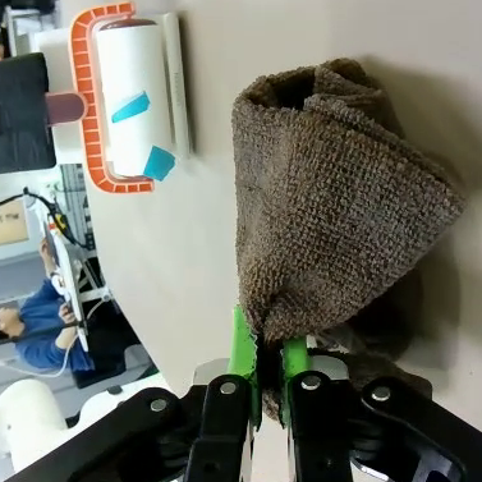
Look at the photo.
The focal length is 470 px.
the white roller seen at (129, 53) grip opening ... 44mm
est. length of the white roller seen at (129, 53) ... 97mm
estimated depth of the white roller seen at (129, 53) ... 290mm
